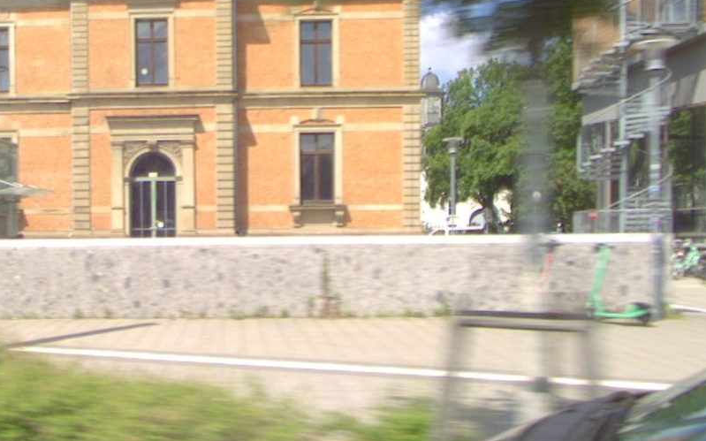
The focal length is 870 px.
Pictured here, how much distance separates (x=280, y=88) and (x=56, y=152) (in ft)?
29.1

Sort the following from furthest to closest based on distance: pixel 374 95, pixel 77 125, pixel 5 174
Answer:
pixel 374 95 > pixel 77 125 > pixel 5 174

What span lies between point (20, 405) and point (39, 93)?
28766 millimetres

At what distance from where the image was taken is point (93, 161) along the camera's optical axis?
102 feet

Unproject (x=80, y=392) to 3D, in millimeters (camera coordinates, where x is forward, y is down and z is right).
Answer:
(5476, 1092, -1789)

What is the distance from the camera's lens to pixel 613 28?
5.43 meters

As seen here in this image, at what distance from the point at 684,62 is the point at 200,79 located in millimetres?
16624

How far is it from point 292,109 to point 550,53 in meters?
28.8

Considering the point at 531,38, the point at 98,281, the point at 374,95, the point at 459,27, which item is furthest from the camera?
the point at 374,95

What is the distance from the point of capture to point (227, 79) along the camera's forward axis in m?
32.0

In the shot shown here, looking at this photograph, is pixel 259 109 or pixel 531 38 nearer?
pixel 531 38

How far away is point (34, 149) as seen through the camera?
31.6m

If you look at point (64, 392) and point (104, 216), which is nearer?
point (64, 392)

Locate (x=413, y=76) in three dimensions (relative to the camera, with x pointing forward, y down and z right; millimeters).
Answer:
(33683, -5164, 2068)

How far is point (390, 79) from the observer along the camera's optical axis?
33602mm

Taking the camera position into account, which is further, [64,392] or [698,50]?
[698,50]

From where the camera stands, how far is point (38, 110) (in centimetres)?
3171

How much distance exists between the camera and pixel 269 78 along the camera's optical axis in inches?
1300

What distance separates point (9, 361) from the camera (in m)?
6.62

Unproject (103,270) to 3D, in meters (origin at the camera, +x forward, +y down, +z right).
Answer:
(14.99, 0.85, -4.45)

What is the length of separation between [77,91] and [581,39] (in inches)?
1126

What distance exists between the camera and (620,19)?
5.49 meters

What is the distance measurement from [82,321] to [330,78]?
2560cm
